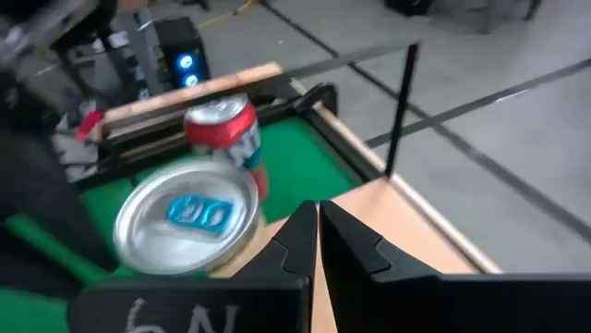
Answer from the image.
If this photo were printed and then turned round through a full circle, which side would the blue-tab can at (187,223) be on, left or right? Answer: Left.
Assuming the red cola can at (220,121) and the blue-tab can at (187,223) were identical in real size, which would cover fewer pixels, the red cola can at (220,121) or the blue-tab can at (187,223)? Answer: The red cola can.
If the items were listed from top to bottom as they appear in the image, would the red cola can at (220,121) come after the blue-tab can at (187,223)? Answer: No.
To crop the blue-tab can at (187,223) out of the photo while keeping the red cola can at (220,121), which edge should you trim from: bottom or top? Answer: Bottom.
